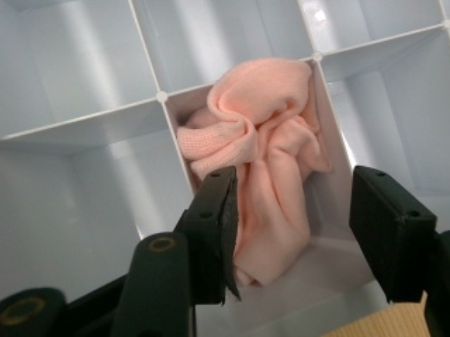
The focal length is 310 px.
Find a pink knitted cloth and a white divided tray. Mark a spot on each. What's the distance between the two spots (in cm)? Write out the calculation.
Pink knitted cloth: at (253, 129), depth: about 11.2 cm
White divided tray: at (440, 73), depth: about 13.5 cm
Gap across the image: about 8.7 cm
Depth gap = 13.5 - 11.2 = 2.3 cm
Total distance = sqrt(gap across the image^2 + depth gap^2) = sqrt(8.7^2 + 2.3^2) = 9.0 cm
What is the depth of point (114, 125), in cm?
12.0
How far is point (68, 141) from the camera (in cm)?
12.1
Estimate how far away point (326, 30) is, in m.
0.171
